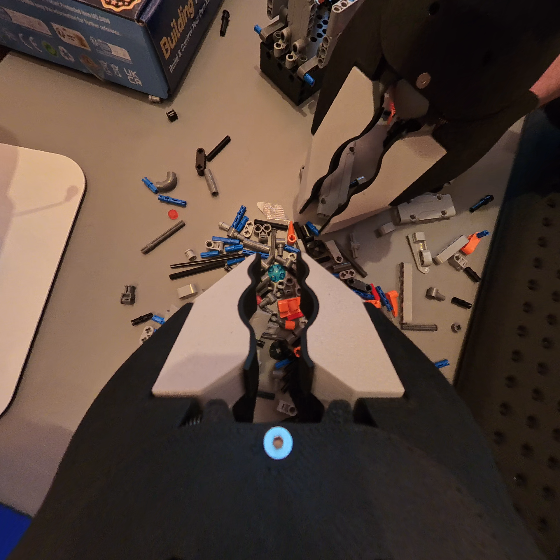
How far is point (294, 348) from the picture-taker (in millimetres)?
197

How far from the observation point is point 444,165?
0.129 metres

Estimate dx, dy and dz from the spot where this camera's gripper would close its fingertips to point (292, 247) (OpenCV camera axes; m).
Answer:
(0.011, -0.013, 0.058)

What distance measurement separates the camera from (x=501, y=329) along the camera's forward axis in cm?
19.6

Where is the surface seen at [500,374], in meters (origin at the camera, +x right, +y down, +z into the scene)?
(0.176, 0.075, 0.188)

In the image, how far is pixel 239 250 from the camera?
0.684 feet

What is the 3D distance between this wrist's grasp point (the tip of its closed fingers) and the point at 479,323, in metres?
0.189

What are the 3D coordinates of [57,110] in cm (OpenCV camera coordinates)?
(-20.7, -15.8, 21.9)

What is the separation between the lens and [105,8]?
0.170m

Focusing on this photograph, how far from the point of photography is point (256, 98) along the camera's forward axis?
0.782 feet

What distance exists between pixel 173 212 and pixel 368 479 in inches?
8.66

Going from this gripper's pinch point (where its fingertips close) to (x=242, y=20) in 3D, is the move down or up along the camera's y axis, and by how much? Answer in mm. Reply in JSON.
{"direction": "up", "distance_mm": 264}

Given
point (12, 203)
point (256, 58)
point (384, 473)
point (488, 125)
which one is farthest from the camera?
point (256, 58)

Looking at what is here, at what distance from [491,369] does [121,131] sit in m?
0.385

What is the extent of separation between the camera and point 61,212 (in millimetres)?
200

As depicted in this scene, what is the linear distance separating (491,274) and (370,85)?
0.198 m

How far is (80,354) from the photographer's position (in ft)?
0.606

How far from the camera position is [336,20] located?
177mm

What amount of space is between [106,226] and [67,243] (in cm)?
3.3

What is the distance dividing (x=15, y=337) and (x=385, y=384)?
26.0 centimetres

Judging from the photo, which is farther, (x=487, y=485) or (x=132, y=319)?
(x=132, y=319)

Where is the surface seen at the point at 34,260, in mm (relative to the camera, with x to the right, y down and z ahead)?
(-200, -16, 191)

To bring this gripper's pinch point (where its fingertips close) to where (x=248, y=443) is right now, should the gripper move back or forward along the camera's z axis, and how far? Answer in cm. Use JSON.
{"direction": "back", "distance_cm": 10.3}

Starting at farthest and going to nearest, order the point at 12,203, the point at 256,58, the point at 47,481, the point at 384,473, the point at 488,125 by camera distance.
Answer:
the point at 256,58 > the point at 12,203 > the point at 47,481 > the point at 488,125 > the point at 384,473

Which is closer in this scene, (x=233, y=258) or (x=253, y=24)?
(x=233, y=258)

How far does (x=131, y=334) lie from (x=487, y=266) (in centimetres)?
32.7
